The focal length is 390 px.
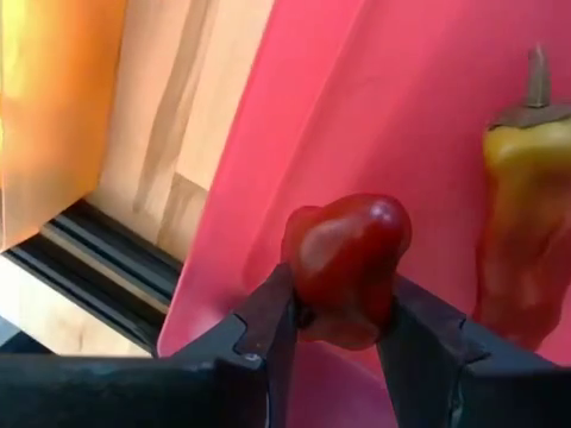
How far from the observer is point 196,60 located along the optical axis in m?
0.19

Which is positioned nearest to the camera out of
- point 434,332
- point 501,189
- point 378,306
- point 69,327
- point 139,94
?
point 434,332

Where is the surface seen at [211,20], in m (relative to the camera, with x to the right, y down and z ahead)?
(-0.035, -0.090, 0.180)

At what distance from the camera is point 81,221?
0.25 m

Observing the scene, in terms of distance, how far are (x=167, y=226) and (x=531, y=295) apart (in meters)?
0.20

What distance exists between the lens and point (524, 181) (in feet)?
0.42

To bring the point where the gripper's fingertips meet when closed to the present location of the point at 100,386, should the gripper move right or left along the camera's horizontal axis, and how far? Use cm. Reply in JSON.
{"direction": "left", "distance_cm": 2.8}

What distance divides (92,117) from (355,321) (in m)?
0.19

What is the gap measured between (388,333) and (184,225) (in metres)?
0.17

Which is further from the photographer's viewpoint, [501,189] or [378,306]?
[501,189]

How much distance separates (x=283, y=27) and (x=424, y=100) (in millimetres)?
75

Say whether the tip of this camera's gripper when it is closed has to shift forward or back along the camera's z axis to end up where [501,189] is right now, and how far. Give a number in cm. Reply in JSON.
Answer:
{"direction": "forward", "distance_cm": 2.3}

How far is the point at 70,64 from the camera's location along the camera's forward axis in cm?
18.0

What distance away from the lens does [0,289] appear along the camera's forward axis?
329 mm

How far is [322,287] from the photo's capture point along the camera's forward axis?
8.6cm

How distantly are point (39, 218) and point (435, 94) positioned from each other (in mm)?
217

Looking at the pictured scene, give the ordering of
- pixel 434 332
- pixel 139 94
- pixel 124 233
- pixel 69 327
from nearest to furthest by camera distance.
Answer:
pixel 434 332 < pixel 139 94 < pixel 124 233 < pixel 69 327

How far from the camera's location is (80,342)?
1.034ft

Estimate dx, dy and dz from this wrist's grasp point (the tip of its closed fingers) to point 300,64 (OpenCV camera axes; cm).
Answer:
(-0.6, -7.5, 3.2)

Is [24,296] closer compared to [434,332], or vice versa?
[434,332]

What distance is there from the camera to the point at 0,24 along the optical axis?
0.14m

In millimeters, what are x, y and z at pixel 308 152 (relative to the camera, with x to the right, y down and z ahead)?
(11, -30, 188)

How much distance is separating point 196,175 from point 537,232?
0.17 meters

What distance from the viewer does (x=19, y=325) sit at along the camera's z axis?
1.129 feet

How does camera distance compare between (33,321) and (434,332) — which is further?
(33,321)

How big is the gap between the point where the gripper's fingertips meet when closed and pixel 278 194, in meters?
0.10

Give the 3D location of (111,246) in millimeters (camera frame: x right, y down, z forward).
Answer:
(-113, 21, 250)
